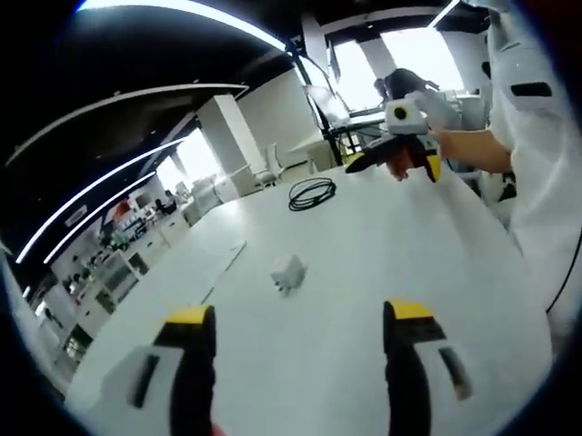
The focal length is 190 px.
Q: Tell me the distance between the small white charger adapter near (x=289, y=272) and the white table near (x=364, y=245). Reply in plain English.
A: The vector from the small white charger adapter near (x=289, y=272) to the white table near (x=364, y=245) has a length of 0.134 meters.
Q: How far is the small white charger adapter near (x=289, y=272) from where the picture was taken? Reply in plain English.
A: In this image, the depth of the small white charger adapter near (x=289, y=272) is roughly 0.293 meters.
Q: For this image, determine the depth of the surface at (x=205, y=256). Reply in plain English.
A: The surface at (x=205, y=256) lies at roughly 0.555 meters from the camera.
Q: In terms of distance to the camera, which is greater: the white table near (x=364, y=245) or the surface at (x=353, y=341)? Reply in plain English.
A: Of the white table near (x=364, y=245) and the surface at (x=353, y=341), the one farther from the camera is the white table near (x=364, y=245).
